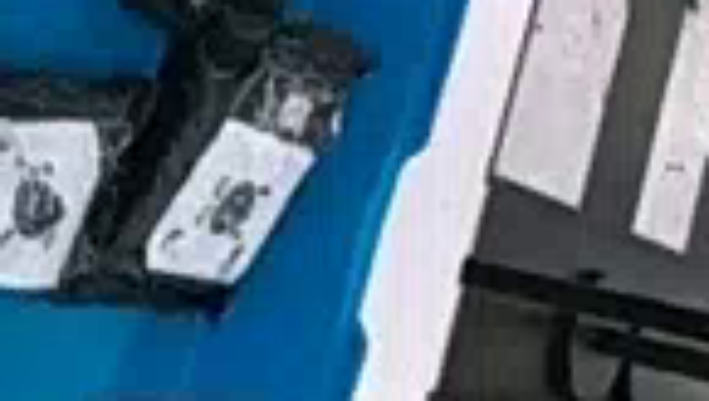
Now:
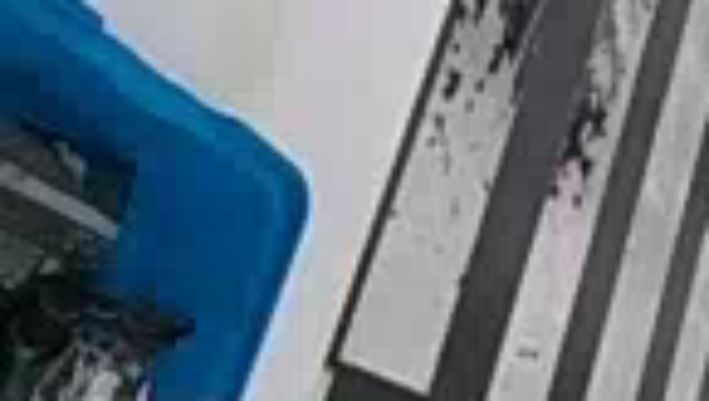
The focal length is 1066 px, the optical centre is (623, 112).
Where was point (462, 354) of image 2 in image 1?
[611, 166]
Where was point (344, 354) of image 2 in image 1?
[500, 168]
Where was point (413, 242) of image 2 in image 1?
[559, 54]
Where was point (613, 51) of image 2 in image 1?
out of view
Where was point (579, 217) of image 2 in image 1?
out of view
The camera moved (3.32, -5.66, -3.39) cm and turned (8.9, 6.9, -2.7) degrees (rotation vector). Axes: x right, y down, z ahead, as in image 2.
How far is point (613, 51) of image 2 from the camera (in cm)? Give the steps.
Same point in image 1: out of view, so can't triangulate
Estimated depth ≈ 321.9 cm
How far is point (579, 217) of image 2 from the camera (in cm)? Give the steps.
Same point in image 1: out of view, so can't triangulate
Estimated depth ≈ 313.3 cm
